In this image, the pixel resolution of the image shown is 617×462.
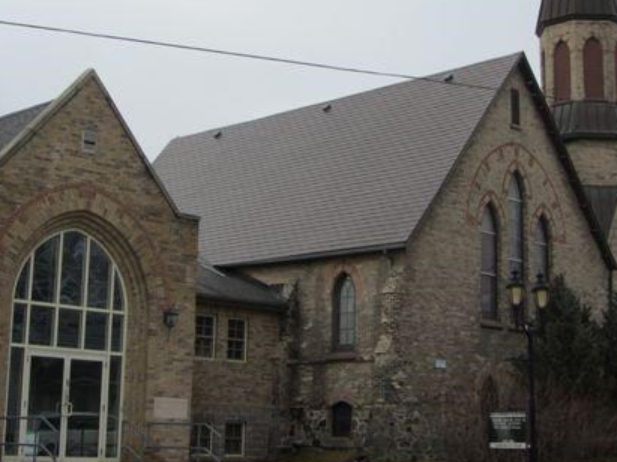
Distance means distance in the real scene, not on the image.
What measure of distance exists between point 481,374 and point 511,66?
898 centimetres

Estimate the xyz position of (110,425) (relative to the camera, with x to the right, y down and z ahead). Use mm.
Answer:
(-4221, 4137, 25943)

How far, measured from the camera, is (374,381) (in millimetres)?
31526

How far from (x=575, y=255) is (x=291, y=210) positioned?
9077 mm

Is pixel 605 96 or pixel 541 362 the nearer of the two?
pixel 541 362

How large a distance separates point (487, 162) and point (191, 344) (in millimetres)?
11822

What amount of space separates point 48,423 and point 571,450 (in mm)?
13242

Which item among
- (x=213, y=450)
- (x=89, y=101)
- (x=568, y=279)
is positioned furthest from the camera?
(x=568, y=279)

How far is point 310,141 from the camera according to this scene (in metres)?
39.6

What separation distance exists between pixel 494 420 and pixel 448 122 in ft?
35.9

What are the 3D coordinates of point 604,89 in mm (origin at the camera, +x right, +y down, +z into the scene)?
(10334, -4953, 41813)

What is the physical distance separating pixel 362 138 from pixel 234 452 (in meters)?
10.7

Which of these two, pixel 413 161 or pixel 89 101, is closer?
pixel 89 101

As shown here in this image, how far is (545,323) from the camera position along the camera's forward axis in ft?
108

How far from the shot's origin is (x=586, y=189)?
134ft

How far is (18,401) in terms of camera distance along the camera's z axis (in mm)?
24340

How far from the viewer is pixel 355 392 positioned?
32173mm

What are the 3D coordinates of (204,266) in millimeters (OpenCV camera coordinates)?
(-3052, 1037, 35651)

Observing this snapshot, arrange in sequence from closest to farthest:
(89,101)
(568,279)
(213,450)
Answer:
1. (89,101)
2. (213,450)
3. (568,279)

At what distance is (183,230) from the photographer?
27175 millimetres

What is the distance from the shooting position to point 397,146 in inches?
1396

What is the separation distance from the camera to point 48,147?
81.4 feet

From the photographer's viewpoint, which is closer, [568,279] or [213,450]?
[213,450]
